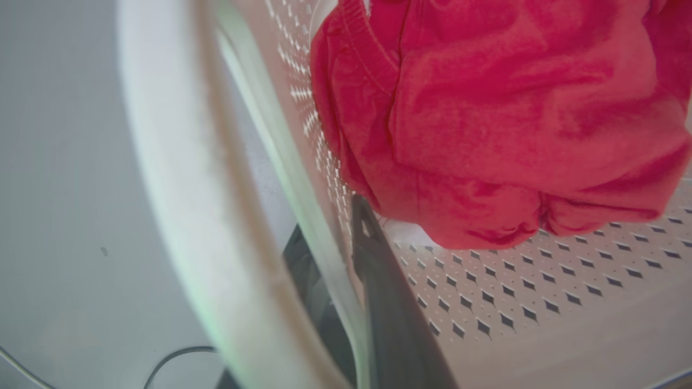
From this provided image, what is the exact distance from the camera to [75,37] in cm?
32.2

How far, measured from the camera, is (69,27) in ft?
1.05

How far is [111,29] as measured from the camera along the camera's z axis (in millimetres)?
321
